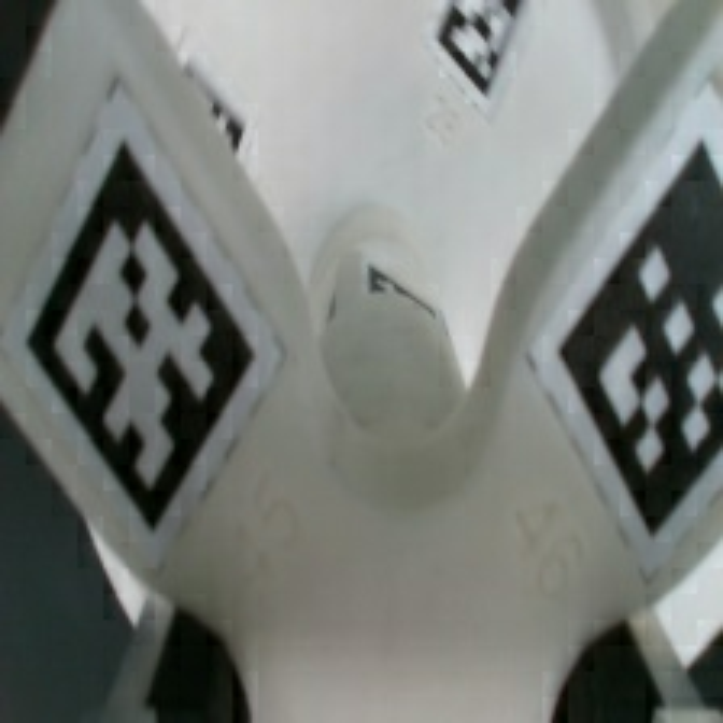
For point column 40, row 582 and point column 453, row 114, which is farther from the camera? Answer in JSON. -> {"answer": "point column 40, row 582"}
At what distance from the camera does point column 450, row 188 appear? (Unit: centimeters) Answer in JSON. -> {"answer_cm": 16.8}
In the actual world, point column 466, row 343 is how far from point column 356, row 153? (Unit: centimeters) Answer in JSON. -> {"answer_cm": 5.3}
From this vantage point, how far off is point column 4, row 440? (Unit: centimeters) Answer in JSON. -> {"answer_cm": 18.2}
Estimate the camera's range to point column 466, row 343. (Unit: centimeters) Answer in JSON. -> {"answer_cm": 17.9}
